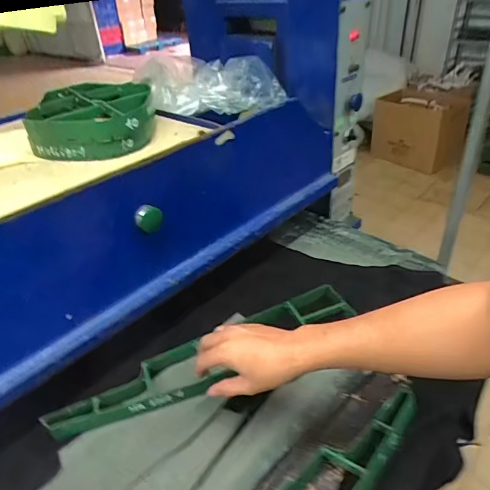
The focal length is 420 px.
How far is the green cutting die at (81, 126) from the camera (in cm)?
71.5
